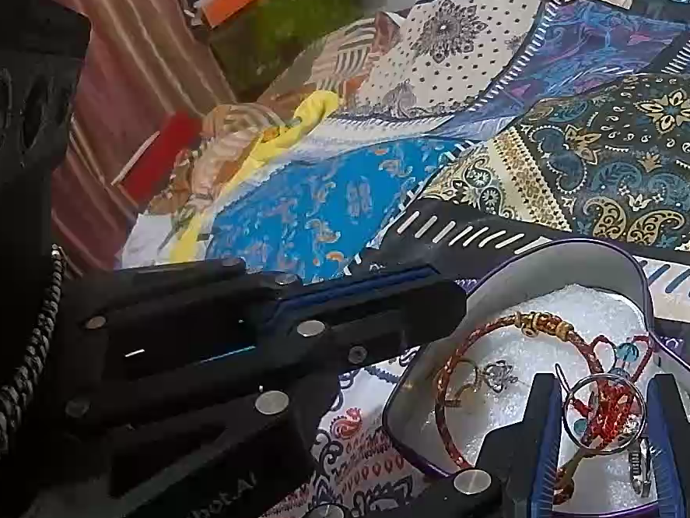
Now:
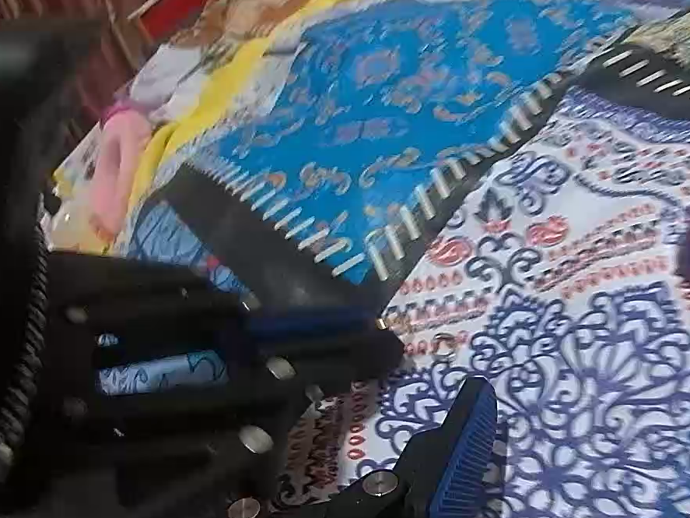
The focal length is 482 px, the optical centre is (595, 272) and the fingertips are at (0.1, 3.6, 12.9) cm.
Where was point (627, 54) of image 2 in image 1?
[417, 215]
